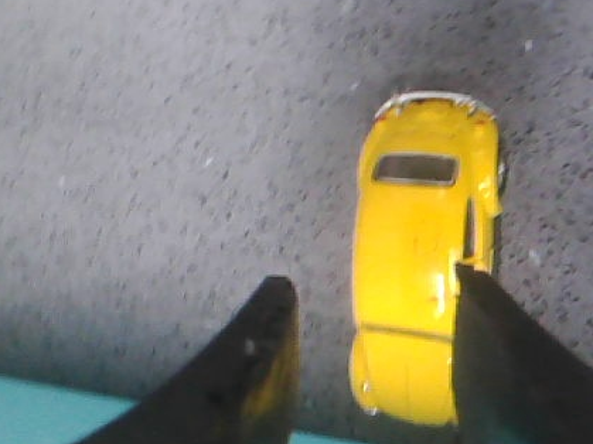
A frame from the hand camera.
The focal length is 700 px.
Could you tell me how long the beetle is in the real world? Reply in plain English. Roughly 10.6 cm at its longest.
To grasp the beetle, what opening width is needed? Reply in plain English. About 4.5 cm across.
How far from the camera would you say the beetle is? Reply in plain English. Estimated at 20.3 cm.
